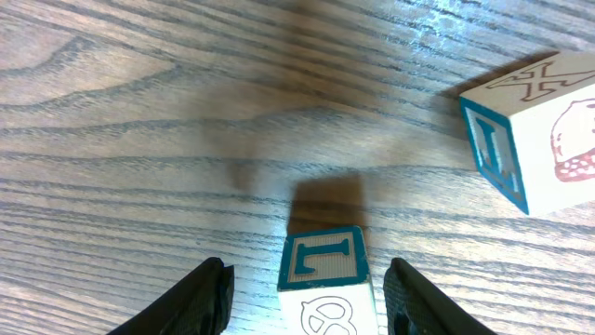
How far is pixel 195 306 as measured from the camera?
0.078m

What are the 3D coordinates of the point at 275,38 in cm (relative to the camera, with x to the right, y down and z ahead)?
(-0.7, -4.0, 9.4)

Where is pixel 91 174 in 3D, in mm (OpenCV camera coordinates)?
(-82, 2, 119)

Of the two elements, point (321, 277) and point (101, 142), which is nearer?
point (321, 277)

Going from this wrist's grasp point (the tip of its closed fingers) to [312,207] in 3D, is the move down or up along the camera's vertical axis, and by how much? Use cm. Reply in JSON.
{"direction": "up", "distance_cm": 1.8}

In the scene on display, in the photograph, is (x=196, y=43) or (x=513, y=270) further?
(x=513, y=270)

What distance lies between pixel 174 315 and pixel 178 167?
0.060 meters

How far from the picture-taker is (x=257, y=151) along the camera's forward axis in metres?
0.109

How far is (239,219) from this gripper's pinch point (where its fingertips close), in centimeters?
3.7

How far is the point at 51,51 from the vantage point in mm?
101

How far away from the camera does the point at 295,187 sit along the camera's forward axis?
11.4 cm

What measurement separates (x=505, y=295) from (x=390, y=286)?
7.7cm

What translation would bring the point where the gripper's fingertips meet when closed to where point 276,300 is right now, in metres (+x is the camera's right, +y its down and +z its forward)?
(-0.009, 0.026, 0.042)

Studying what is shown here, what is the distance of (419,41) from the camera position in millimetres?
91

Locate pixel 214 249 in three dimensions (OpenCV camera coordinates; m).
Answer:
(-0.036, 0.035, 0.129)

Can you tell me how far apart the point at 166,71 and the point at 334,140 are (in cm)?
6.1

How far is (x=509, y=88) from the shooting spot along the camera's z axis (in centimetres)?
8.1

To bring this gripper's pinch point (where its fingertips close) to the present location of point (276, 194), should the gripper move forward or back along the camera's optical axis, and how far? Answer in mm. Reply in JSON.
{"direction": "forward", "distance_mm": 20}

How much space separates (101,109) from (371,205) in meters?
0.105

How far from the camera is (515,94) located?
7.6 centimetres

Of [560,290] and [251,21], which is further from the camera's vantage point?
[560,290]

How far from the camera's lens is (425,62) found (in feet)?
0.305

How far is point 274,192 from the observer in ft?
0.379

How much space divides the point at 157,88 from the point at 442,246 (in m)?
0.121

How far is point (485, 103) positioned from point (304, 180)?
0.062 meters
